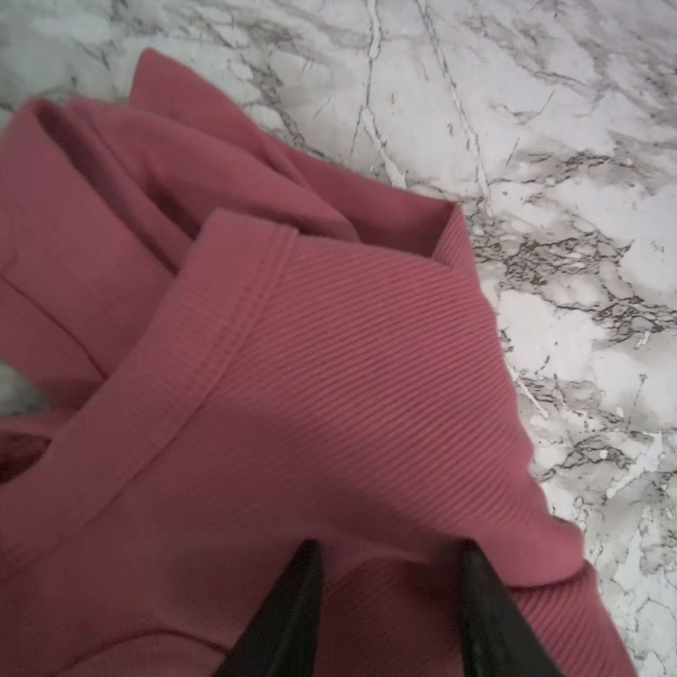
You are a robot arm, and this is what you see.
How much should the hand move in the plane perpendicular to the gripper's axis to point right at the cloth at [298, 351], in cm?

1.9 centimeters left, 4.8 centimeters up

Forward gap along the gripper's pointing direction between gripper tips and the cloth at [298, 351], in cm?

1.6 centimeters

